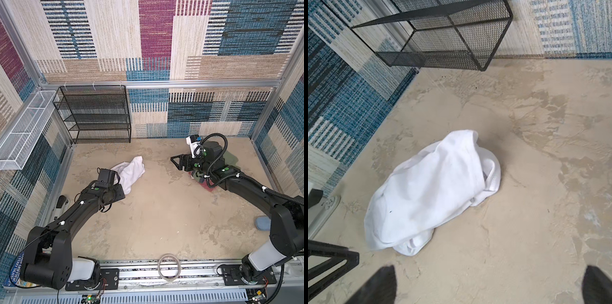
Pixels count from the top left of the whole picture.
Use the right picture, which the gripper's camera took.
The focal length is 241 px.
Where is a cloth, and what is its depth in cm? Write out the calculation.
Location: (432, 194)
Edge pixels: (366, 241), (486, 148)
Apparent size = √((486 - 366)² + (241 - 148)²) = 152 px
Real size ≈ 24.7 cm
Distance = focal length × real size / apparent size = 241 × 24.7 / 152 = 39.2 cm
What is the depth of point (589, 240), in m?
0.275
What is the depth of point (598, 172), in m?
0.309
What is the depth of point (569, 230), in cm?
29.0
